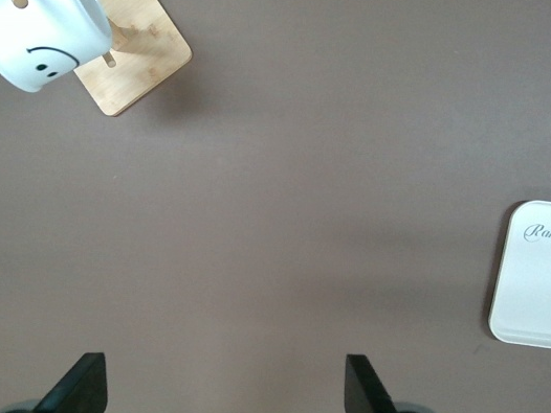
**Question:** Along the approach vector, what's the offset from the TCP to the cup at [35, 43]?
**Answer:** 17.6 cm

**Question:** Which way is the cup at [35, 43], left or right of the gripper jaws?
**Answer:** Left

